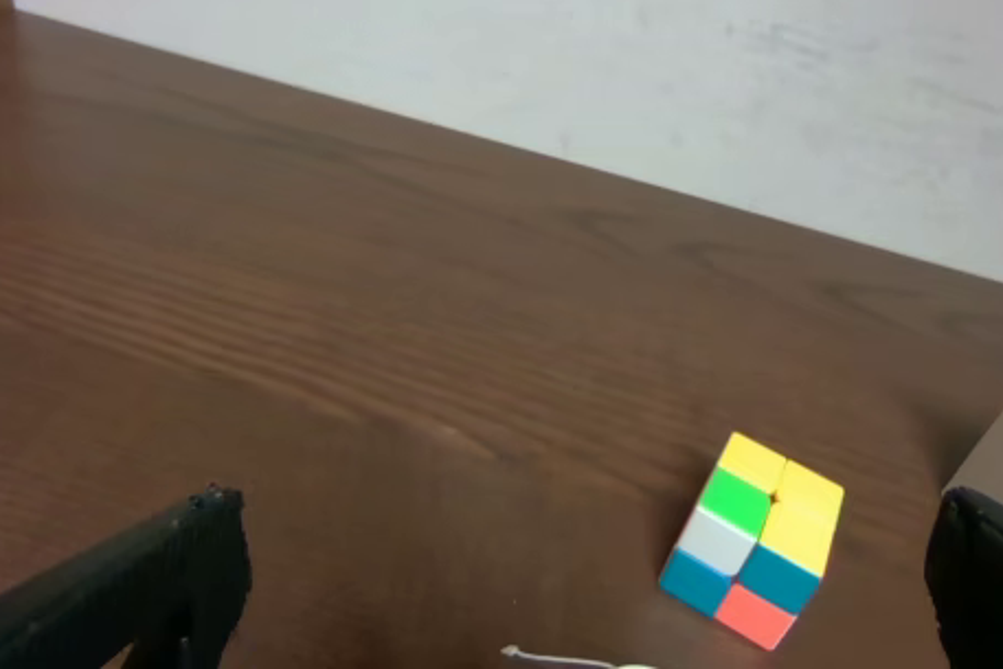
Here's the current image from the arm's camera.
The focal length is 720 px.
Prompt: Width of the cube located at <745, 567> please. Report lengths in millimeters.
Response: Something like 49mm.

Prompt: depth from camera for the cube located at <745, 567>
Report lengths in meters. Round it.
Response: Its depth is about 0.26m.

